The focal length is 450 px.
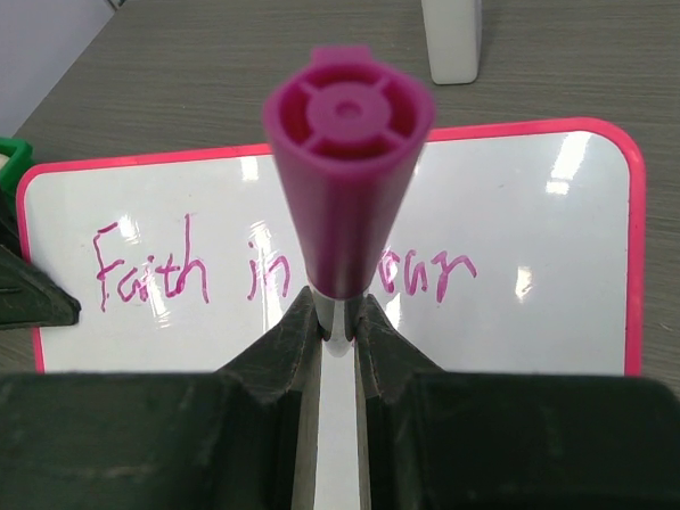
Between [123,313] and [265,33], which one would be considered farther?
[265,33]

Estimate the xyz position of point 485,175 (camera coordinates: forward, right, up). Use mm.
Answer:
(197, 65, 35)

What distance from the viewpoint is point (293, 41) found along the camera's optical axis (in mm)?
562

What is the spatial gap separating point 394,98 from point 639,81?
458 mm

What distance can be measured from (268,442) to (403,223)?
173mm

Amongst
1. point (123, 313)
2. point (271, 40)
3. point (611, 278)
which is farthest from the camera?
point (271, 40)

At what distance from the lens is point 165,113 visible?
22.34 inches

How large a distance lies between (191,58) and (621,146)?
0.585 meters

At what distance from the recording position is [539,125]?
186 millimetres

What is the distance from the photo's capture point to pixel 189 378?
0.114 feet

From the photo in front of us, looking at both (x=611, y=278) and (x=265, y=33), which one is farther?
(x=265, y=33)

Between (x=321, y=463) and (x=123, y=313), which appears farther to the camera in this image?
(x=123, y=313)

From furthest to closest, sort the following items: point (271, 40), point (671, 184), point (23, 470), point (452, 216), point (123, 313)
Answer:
point (271, 40)
point (671, 184)
point (123, 313)
point (452, 216)
point (23, 470)

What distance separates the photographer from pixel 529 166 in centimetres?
18.9

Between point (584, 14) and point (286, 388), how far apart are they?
53.4 centimetres

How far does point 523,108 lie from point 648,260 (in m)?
0.178

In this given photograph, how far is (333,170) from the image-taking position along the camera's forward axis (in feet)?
0.142

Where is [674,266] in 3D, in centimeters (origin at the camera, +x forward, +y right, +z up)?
(31.1, 23.9, -0.9)

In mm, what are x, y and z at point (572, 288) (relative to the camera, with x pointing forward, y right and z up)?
(187, 98, -14)

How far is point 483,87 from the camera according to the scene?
44.0 centimetres

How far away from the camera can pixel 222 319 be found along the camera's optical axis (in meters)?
0.248

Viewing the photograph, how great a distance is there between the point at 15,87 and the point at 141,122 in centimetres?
28.9

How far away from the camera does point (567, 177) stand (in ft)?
0.601
